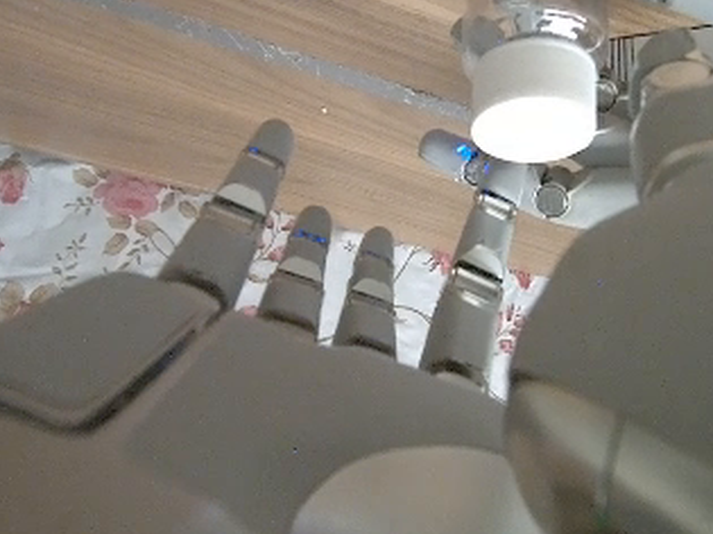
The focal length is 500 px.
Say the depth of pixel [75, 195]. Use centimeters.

55.4 cm

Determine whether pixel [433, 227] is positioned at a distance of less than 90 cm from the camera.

yes

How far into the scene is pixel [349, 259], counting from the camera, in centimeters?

60.6 cm

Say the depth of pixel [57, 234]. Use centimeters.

54.3 cm

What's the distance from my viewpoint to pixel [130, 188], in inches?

22.3 in

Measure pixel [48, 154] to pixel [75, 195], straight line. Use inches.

1.7 in

